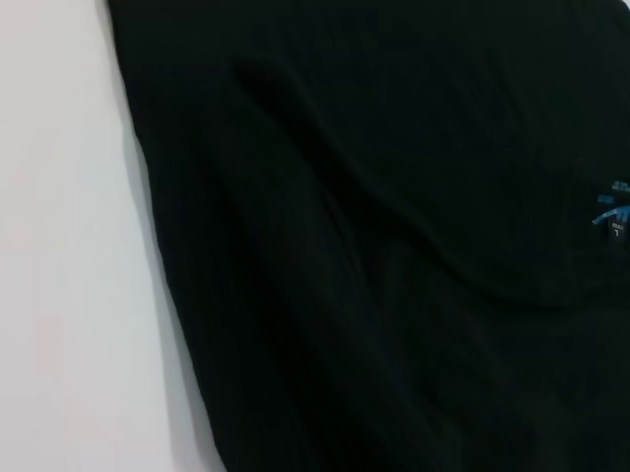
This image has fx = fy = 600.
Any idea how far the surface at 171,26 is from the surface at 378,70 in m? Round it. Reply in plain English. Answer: Approximately 0.13 metres.
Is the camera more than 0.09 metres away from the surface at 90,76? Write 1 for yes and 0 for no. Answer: 1
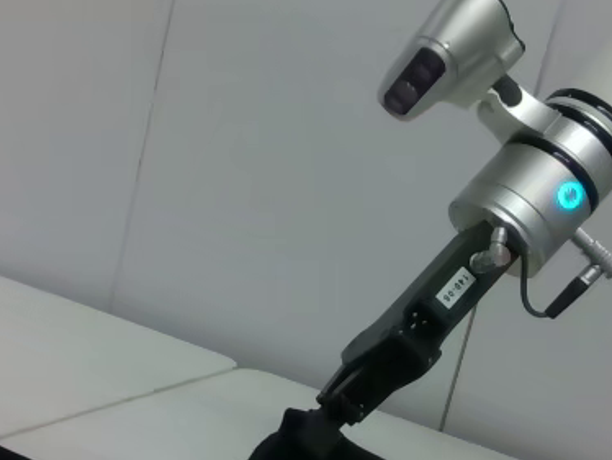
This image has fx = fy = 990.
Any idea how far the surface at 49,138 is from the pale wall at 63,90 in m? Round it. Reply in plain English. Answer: Approximately 0.05 metres.
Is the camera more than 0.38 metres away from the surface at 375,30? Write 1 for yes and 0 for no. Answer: 1
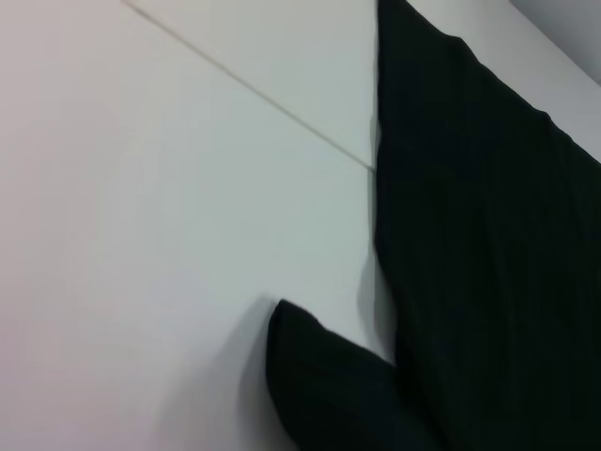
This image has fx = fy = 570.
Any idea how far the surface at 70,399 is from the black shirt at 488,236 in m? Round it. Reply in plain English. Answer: Approximately 0.32 metres.
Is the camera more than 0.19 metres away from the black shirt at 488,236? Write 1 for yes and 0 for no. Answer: 1
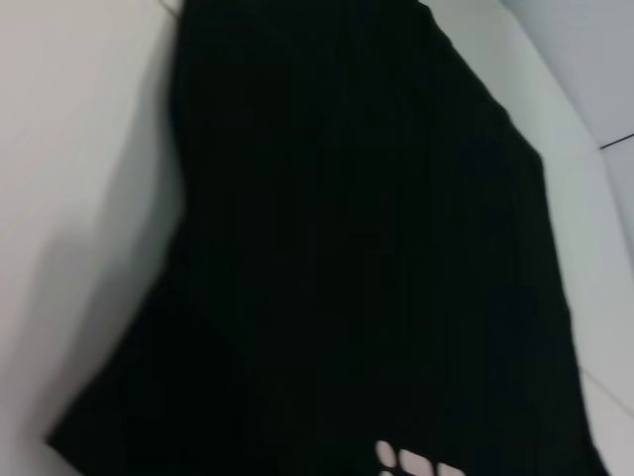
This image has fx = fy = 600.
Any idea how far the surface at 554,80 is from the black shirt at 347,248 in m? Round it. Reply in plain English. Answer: Approximately 0.78 metres.
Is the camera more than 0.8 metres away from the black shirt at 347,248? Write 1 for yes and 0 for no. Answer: 0
